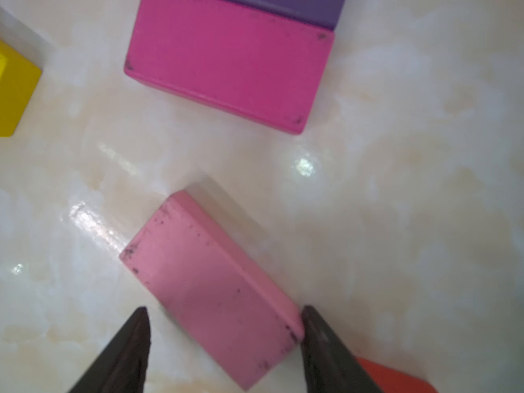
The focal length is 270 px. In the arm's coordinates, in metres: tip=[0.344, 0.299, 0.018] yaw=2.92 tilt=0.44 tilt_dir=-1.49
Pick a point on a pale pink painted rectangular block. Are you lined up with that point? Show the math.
Pale pink painted rectangular block: pixel (206, 288)
Going straight down, the gripper lands at: (225, 326)
Error right in the picture: about -0.005 m
Error up in the picture: about 0.017 m
Picture right, in the arm's axes = (cos(yaw), sin(yaw)) = (cos(2.92), sin(2.92)) = (-0.976, 0.220)
Picture up, in the arm's axes = (-sin(yaw), cos(yaw)) = (-0.220, -0.976)
Move = error right * picture right + error up * picture up = -0.005 * (-0.976, 0.220) + 0.017 * (-0.220, -0.976) = (0.001, -0.018) m
New position = tip + move = (0.344, 0.299) + (0.001, -0.018) = (0.345, 0.281) m
Distance to move = sqrt(0.001^2 + (-0.018)^2) = 0.018 m
Lined up (within 0.02 m)? 0.018 < 0.02, so yes
